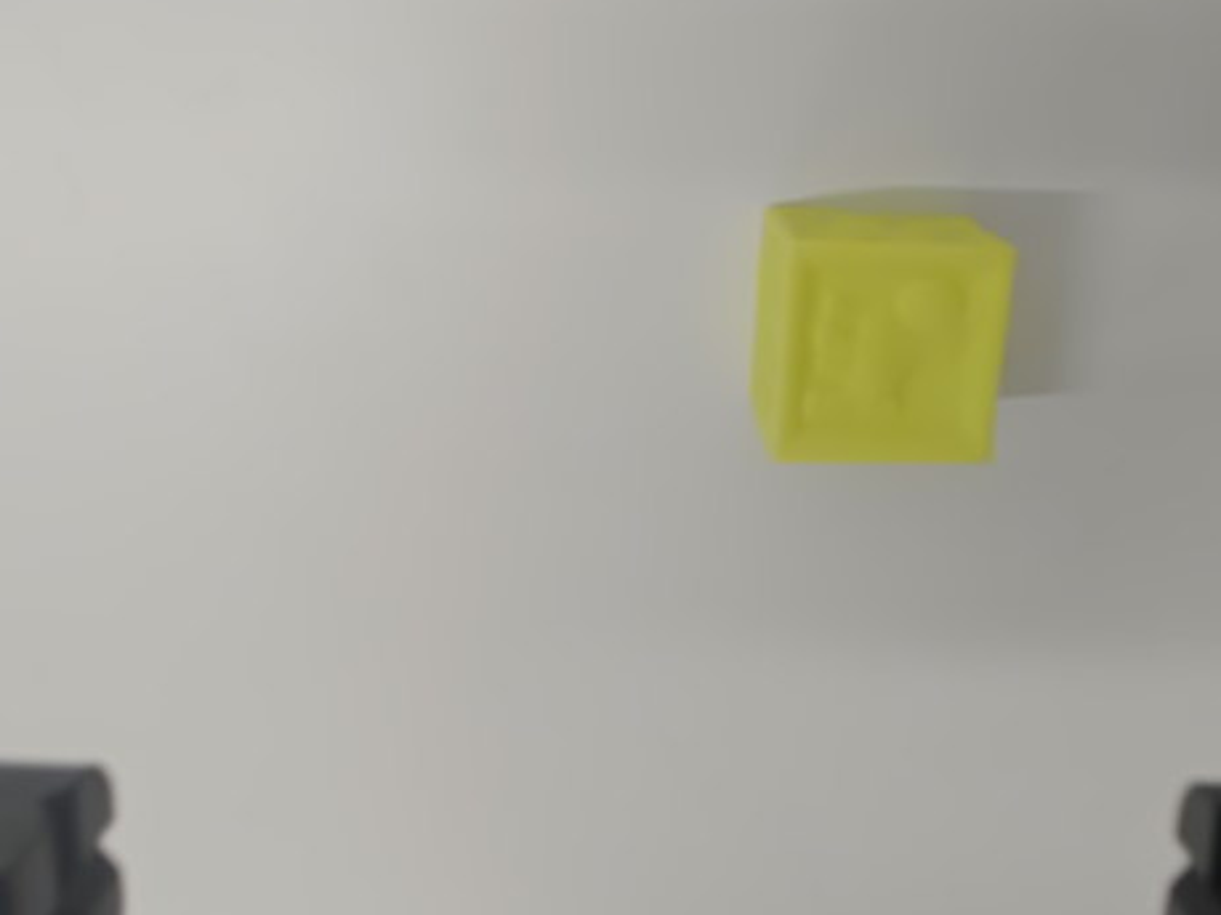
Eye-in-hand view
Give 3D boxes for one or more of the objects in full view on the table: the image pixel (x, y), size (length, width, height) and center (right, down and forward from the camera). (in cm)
1. yellow cube: [881, 339]; [5.8, 5.7, 5.1]; [6.6, -3.4, 34.5] cm

